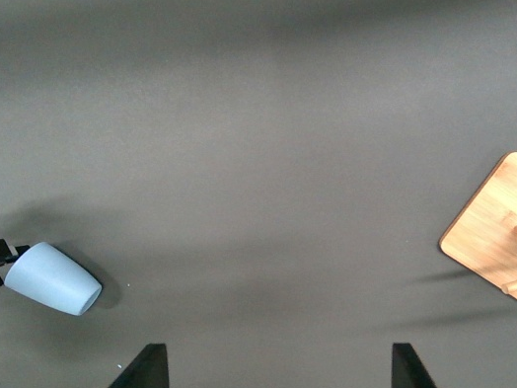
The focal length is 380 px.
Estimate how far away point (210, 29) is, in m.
0.50
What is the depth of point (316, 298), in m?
0.58
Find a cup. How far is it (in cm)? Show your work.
Pixel: (43, 274)
Edge pixels: (18, 258), (89, 306)
Size in the image = sqrt((89 - 18)**2 + (306 - 258)**2) = 86 px
True size ~ 11.6 cm
Depth = focal length * true size / size in the image = 380 * 11.6 / 86 = 51.3 cm
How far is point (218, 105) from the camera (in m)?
0.52
